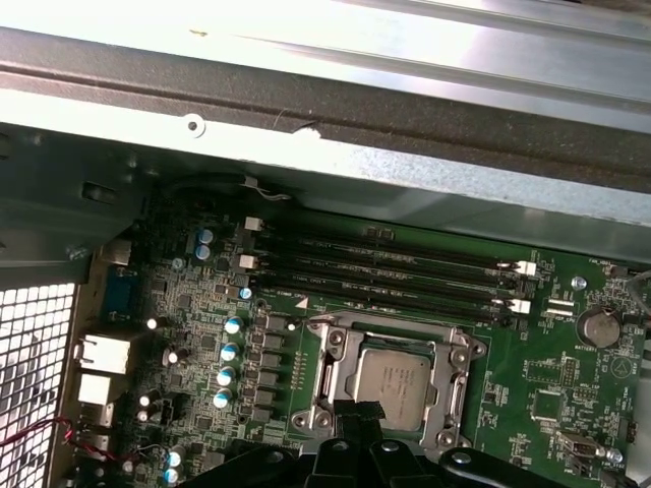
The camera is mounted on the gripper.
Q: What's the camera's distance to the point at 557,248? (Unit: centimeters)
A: 22.7 cm.
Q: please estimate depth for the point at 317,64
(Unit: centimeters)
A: 25.5 cm.
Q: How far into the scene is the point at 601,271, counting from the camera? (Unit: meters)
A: 0.231 m.
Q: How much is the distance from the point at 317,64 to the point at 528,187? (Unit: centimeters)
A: 20.9 cm.
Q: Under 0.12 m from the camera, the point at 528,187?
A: Yep.
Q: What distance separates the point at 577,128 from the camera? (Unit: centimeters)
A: 7.9 cm.
